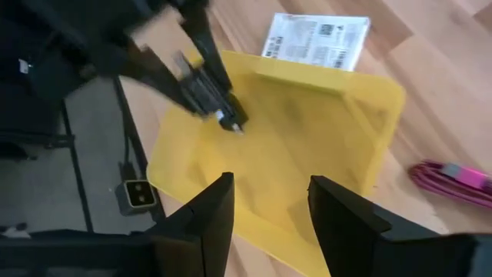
### From the fingertips, how far forward (along the gripper axis) is the white printed label card at (317,42)?
Approx. 22.4 centimeters.

### The white printed label card at (317,42), relative to the gripper: left side or right side?
Right.

### Figure out if the end effector must move up or down in its own image frame to point at the white printed label card at (317,42).
Up.

